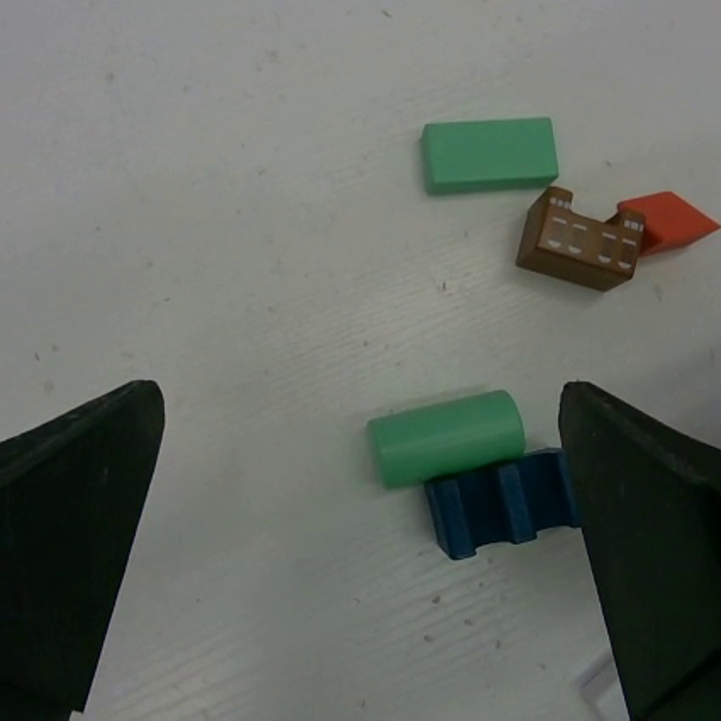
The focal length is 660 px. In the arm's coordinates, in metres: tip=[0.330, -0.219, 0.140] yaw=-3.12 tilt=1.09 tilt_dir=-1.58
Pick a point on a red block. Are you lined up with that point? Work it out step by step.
Red block: pixel (676, 224)
Going straight down, the gripper lands at: (348, 454)
Error right in the picture ≈ 0.144 m
Error up in the picture ≈ 0.100 m
Picture right, in the arm's axes = (cos(yaw), sin(yaw)) = (cos(-3.12), sin(-3.12)) = (-1.000, -0.022)
Picture up, in the arm's axes = (-sin(yaw), cos(yaw)) = (0.022, -1.000)
Move = error right * picture right + error up * picture up = 0.144 * (-1.000, -0.022) + 0.100 * (0.022, -1.000) = (-0.142, -0.103) m
New position = tip + move = (0.330, -0.219) + (-0.142, -0.103) = (0.188, -0.322) m
Distance to move = sqrt((-0.142)^2 + (-0.103)^2) = 0.175 m
Lined up (within 0.02 m)? 0.175 >= 0.02, so no
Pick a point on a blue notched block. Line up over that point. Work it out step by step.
Blue notched block: pixel (513, 499)
Going straight down, the gripper lands at: (348, 454)
Error right in the picture ≈ 0.065 m
Error up in the picture ≈ -0.017 m
Picture right, in the arm's axes = (cos(yaw), sin(yaw)) = (cos(-3.12), sin(-3.12)) = (-1.000, -0.022)
Picture up, in the arm's axes = (-sin(yaw), cos(yaw)) = (0.022, -1.000)
Move = error right * picture right + error up * picture up = 0.065 * (-1.000, -0.022) + (-0.017) * (0.022, -1.000) = (-0.065, 0.016) m
New position = tip + move = (0.330, -0.219) + (-0.065, 0.016) = (0.265, -0.203) m
Distance to move = sqrt((-0.065)^2 + 0.016^2) = 0.067 m
Already lined up (within 0.02 m)? 0.067 >= 0.02, so no
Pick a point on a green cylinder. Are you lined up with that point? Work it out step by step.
Green cylinder: pixel (475, 431)
Going straight down, the gripper lands at: (348, 454)
Error right in the picture ≈ 0.050 m
Error up in the picture ≈ 0.008 m
Picture right, in the arm's axes = (cos(yaw), sin(yaw)) = (cos(-3.12), sin(-3.12)) = (-1.000, -0.022)
Picture up, in the arm's axes = (-sin(yaw), cos(yaw)) = (0.022, -1.000)
Move = error right * picture right + error up * picture up = 0.050 * (-1.000, -0.022) + 0.008 * (0.022, -1.000) = (-0.050, -0.009) m
New position = tip + move = (0.330, -0.219) + (-0.050, -0.009) = (0.280, -0.228) m
Distance to move = sqrt((-0.050)^2 + (-0.009)^2) = 0.051 m
Lined up (within 0.02 m)? 0.051 >= 0.02, so no
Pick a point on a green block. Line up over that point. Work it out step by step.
Green block: pixel (509, 153)
Going straight down, the gripper lands at: (348, 454)
Error right in the picture ≈ 0.071 m
Error up in the picture ≈ 0.134 m
Picture right, in the arm's axes = (cos(yaw), sin(yaw)) = (cos(-3.12), sin(-3.12)) = (-1.000, -0.022)
Picture up, in the arm's axes = (-sin(yaw), cos(yaw)) = (0.022, -1.000)
Move = error right * picture right + error up * picture up = 0.071 * (-1.000, -0.022) + 0.134 * (0.022, -1.000) = (-0.068, -0.136) m
New position = tip + move = (0.330, -0.219) + (-0.068, -0.136) = (0.262, -0.355) m
Distance to move = sqrt((-0.068)^2 + (-0.136)^2) = 0.152 m
Already lined up (within 0.02 m)? 0.152 >= 0.02, so no
